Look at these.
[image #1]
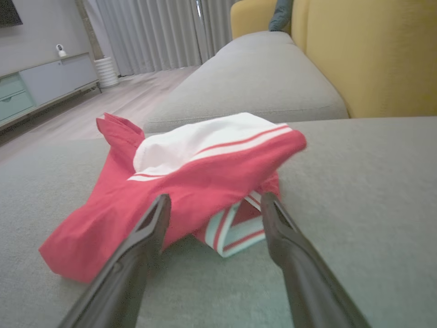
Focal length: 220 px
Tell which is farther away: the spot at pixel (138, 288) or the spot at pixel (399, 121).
The spot at pixel (399, 121), it's more distant.
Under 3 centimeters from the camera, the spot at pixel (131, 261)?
No
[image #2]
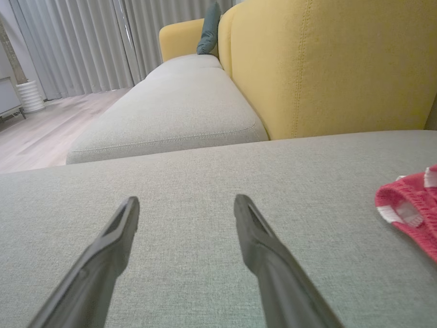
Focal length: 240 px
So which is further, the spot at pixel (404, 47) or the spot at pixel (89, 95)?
the spot at pixel (89, 95)
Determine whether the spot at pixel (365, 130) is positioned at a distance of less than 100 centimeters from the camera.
Yes
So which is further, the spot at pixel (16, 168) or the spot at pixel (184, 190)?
The spot at pixel (16, 168) is further away.
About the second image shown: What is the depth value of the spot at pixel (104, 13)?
Estimated at 313.5 centimeters.
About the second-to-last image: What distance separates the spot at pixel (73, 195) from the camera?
I'd estimate 27.8 centimeters.
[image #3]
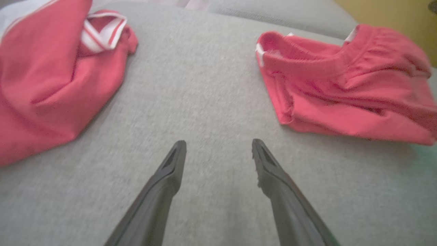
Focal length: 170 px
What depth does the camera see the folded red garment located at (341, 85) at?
Around 15.0 centimeters.
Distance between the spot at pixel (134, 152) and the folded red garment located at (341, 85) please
It's about 18.9 centimeters.
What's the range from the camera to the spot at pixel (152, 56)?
It's about 19.9 centimeters away.
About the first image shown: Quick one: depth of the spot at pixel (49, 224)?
The depth is 23.7 centimeters.
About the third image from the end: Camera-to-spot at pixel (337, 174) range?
Its depth is about 23.1 centimeters.
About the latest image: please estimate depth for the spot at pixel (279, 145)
Close to 14.8 centimeters.
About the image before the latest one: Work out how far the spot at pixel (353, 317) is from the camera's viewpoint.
The depth is 15.6 centimeters.
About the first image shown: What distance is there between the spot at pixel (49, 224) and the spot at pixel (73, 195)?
I get 4.8 centimeters.
